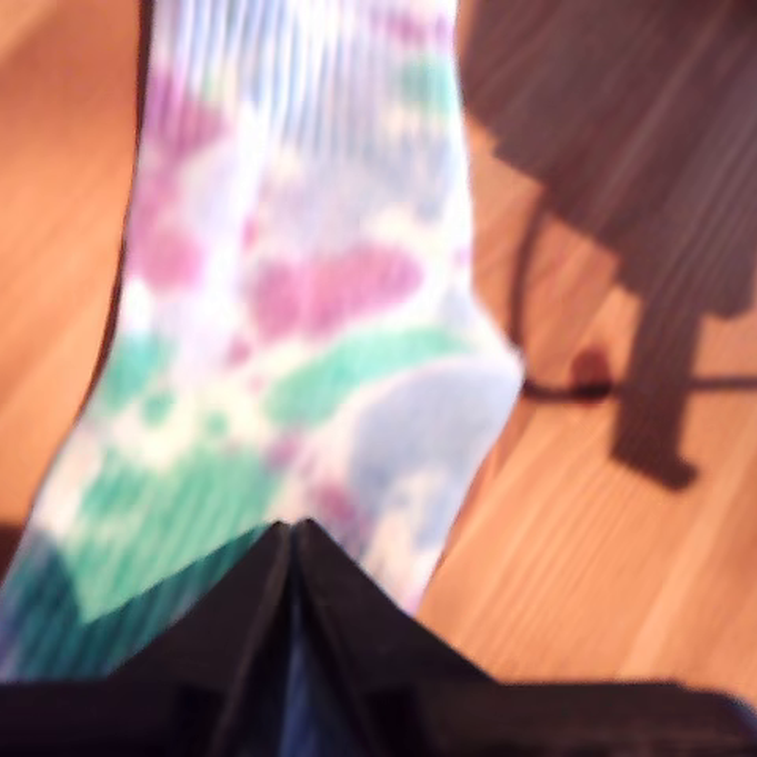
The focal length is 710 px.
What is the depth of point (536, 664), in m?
0.156
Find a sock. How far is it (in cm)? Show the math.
Location: (309, 366)
Opposite edges: (119, 314), (502, 425)
Size in pixels = sqrt((502 - 119)^2 + (425 - 314)^2) = 399 px
Physical size: about 8.2 cm
Distance from the camera = focal length * physical size / size in pixels = 710 * 8.2 / 399 = 14.6 cm
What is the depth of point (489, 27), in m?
0.176
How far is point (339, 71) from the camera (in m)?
0.158
